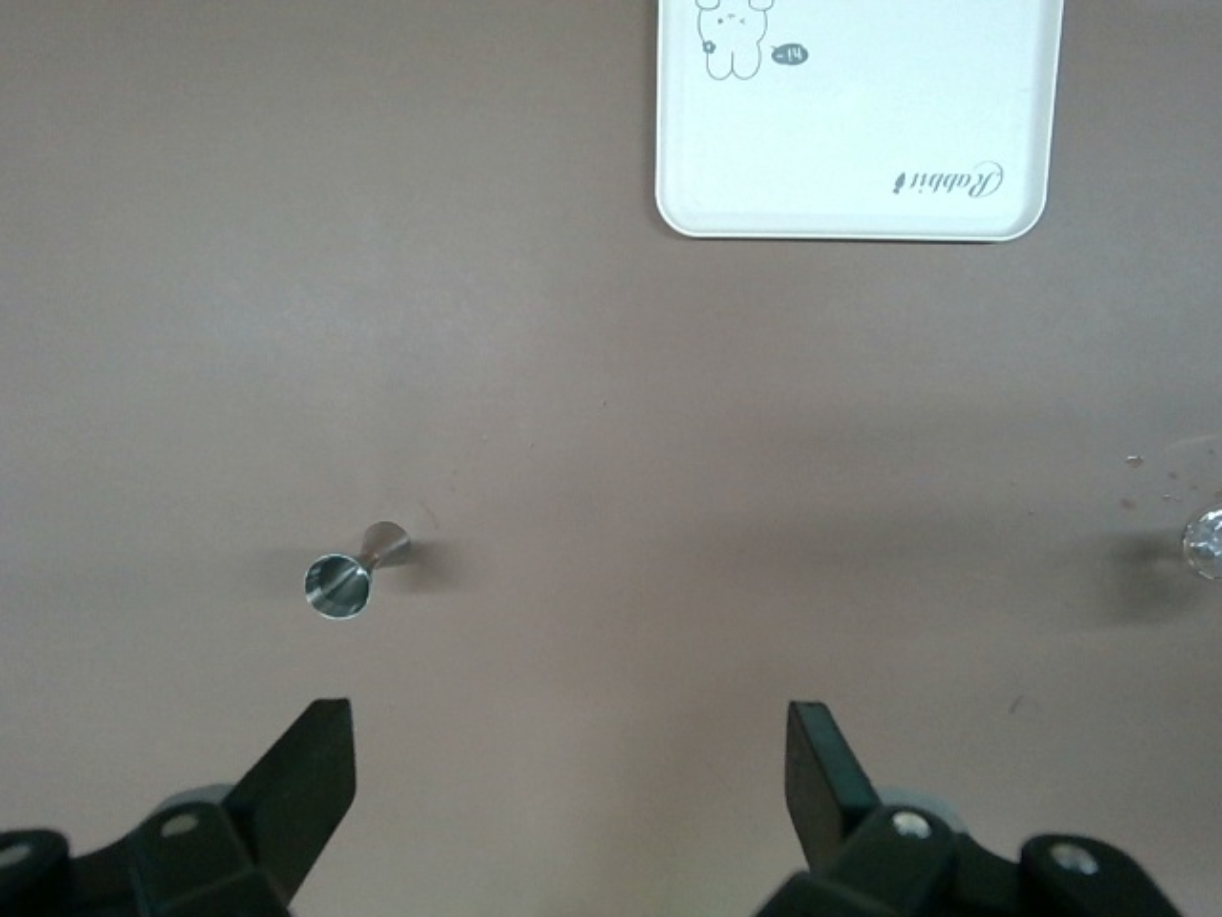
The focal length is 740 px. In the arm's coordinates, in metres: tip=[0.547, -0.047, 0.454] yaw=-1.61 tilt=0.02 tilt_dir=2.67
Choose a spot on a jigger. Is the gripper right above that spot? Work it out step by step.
Jigger: at (350, 575)
Where the gripper would land: (609, 483)
Error right in the image ≈ -0.183 m
Error up in the image ≈ -0.048 m
Image right, in the arm's axes = (cos(yaw), sin(yaw)) = (cos(-1.61), sin(-1.61)) = (-0.039, -0.999)
Image up, in the arm's axes = (-sin(yaw), cos(yaw)) = (0.999, -0.039)
Move = error right × image right + error up × image up = -0.183 × (-0.039, -0.999) + (-0.048) × (0.999, -0.039) = (-0.041, 0.185) m
Goal = tip + move = (0.547, -0.047) + (-0.041, 0.185) = (0.506, 0.138) m
Distance to move = √((-0.041)² + 0.185²) = 0.189 m
Lined up (within 0.02 m)? 0.189 ≥ 0.02, so no
